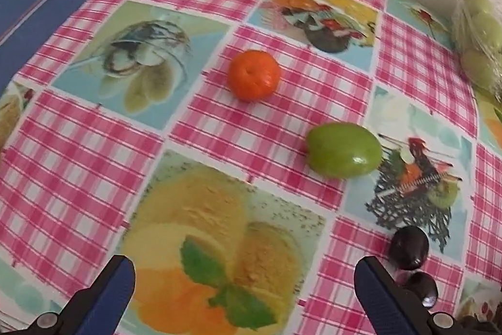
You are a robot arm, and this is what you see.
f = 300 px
- The arm sets a ruler down so it separates the tangerine at (253,72) from the green fruit at (341,150). Which side of the ruler is the green fruit at (341,150) on in the image, left or right?
= right
- To move the view from the green fruit at (341,150) over to the tangerine at (253,72), should the camera pan right or left?
= left
